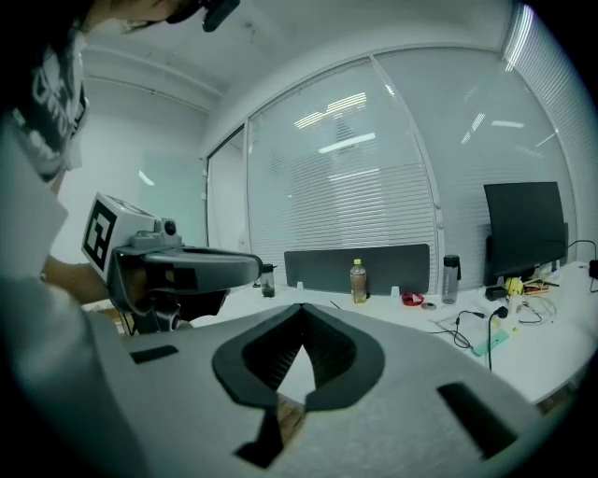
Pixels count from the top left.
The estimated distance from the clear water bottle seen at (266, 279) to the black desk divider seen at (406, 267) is seven hundred thirty-six millimetres.
